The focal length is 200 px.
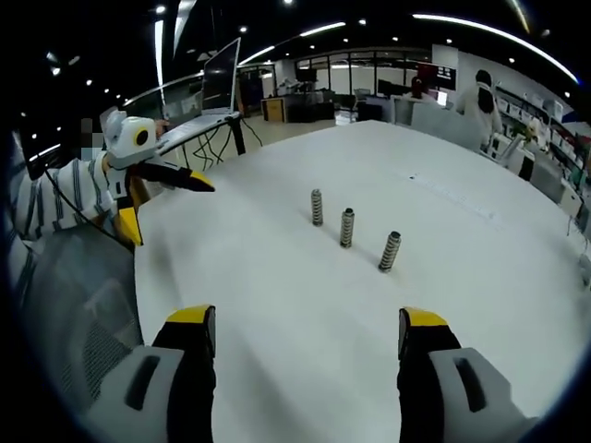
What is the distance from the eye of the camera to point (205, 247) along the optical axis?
283 millimetres

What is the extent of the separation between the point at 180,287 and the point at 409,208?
395 mm

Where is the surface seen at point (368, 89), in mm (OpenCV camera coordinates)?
(1805, -3758, 4223)

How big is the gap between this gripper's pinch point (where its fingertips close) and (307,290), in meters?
0.09

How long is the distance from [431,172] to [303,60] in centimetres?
637.0

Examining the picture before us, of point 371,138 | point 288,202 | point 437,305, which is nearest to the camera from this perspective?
point 437,305

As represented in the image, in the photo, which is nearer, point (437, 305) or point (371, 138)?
point (437, 305)

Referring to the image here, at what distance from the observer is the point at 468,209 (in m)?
0.30

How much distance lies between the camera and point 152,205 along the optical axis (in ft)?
1.39

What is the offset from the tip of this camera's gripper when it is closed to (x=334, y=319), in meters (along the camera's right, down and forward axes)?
(0.029, 0.037, 0.060)

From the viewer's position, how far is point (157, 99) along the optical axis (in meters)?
3.50

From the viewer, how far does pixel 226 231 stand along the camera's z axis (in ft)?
1.02

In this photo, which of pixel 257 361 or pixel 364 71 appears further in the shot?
pixel 364 71

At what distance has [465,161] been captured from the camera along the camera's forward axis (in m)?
0.51

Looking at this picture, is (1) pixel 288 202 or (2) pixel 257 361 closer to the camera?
(2) pixel 257 361

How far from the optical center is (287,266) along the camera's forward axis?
24.6 centimetres

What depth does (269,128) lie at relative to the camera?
413.4 cm

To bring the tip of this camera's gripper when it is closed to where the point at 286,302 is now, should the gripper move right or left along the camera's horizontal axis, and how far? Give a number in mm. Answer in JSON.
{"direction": "left", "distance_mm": 23}

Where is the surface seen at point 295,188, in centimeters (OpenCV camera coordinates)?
(-1.5, -7.5, 39.7)

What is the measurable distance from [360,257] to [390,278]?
0.162ft

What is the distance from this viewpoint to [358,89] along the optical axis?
4.10m

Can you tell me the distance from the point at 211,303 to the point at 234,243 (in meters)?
0.10

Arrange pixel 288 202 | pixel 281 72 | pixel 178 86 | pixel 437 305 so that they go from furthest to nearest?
pixel 281 72
pixel 178 86
pixel 288 202
pixel 437 305

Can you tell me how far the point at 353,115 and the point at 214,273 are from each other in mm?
5102

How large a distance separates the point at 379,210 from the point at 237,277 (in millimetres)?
250

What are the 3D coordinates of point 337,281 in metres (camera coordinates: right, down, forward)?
(0.040, 0.067, 0.222)

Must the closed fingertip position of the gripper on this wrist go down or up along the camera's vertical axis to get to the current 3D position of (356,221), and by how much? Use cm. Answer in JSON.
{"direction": "up", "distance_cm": 6.7}
